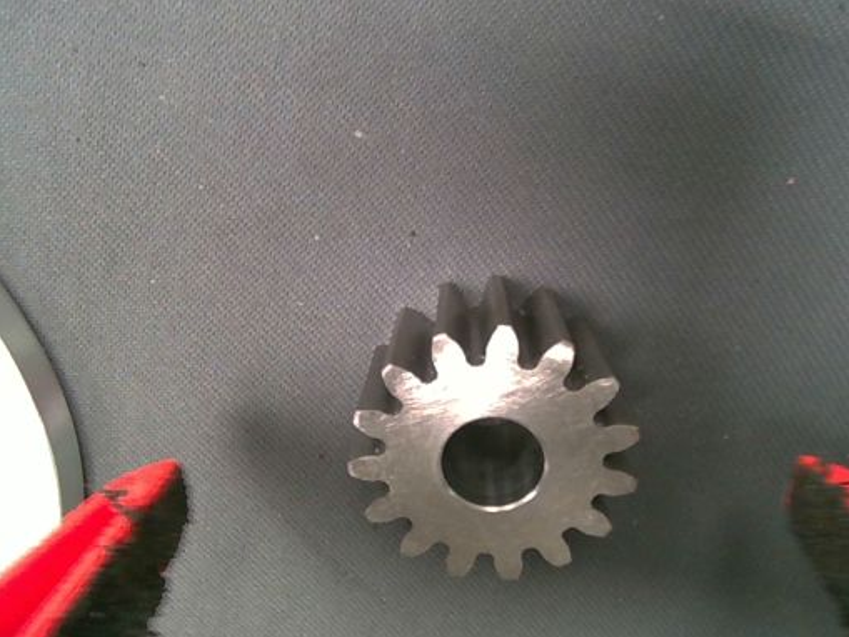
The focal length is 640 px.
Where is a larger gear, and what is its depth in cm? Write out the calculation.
Pixel: (482, 401)
Opposite edges: (371, 480), (615, 379)
Apparent span = √((615 − 371)² + (480 − 379)²) = 264 px
True span ≈ 3.8 cm
Distance = focal length × true span / apparent span = 640 × 3.8 / 264 = 9.2 cm
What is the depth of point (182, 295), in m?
0.11
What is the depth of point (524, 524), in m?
0.10
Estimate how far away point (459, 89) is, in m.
0.10
